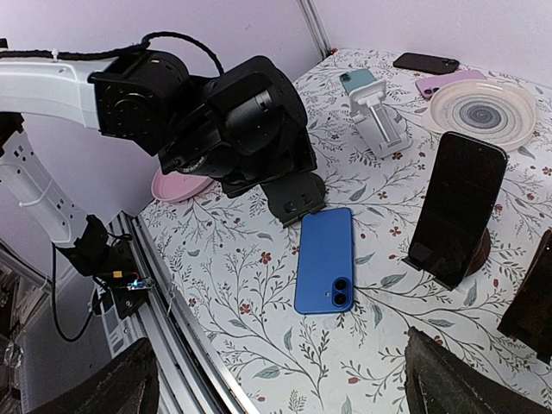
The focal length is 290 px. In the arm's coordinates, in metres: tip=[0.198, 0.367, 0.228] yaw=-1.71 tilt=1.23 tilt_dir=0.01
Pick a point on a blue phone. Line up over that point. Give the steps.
Blue phone: pixel (326, 259)
Going straight down, the gripper lands at: (368, 395)
Error right in the picture ≈ -0.025 m
Error up in the picture ≈ 0.169 m
Picture right, in the arm's axes = (cos(yaw), sin(yaw)) = (cos(-1.71), sin(-1.71)) = (-0.139, -0.990)
Picture up, in the arm's axes = (-sin(yaw), cos(yaw)) = (0.990, -0.139)
Move = error right × picture right + error up × picture up = -0.025 × (-0.139, -0.990) + 0.169 × (0.990, -0.139) = (0.171, 0.001) m
Target = tip + move = (0.198, 0.367) + (0.171, 0.001) = (0.369, 0.368) m
Length of the move = √(0.171² + 0.001²) = 0.171 m
Lined up to begin with (within 0.02 m)? 0.171 ≥ 0.02, so no
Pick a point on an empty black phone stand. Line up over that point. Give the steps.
Empty black phone stand: pixel (293, 197)
Going straight down, the gripper lands at: (368, 395)
Error right in the picture ≈ -0.052 m
Error up in the picture ≈ 0.265 m
Picture right, in the arm's axes = (cos(yaw), sin(yaw)) = (cos(-1.71), sin(-1.71)) = (-0.139, -0.990)
Picture up, in the arm's axes = (-sin(yaw), cos(yaw)) = (0.990, -0.139)
Move = error right × picture right + error up × picture up = -0.052 × (-0.139, -0.990) + 0.265 × (0.990, -0.139) = (0.270, 0.015) m
Target = tip + move = (0.198, 0.367) + (0.270, 0.015) = (0.468, 0.382) m
Length of the move = √(0.270² + 0.015²) = 0.270 m
Lined up to begin with (within 0.02 m)? 0.270 ≥ 0.02, so no
